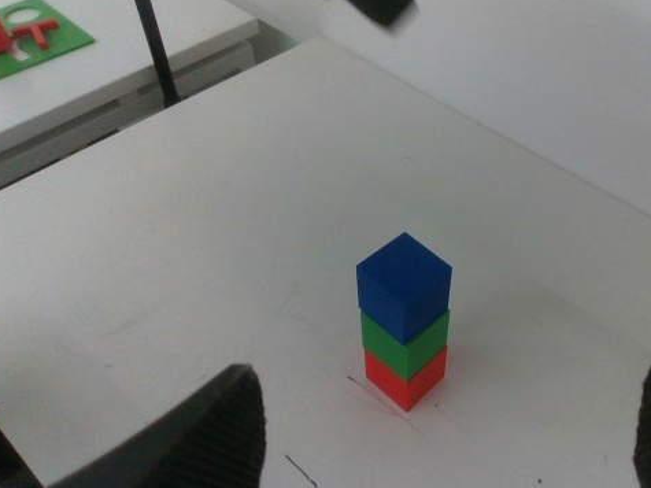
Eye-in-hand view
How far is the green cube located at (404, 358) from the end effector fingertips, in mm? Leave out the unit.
354
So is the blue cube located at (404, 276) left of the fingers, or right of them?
left
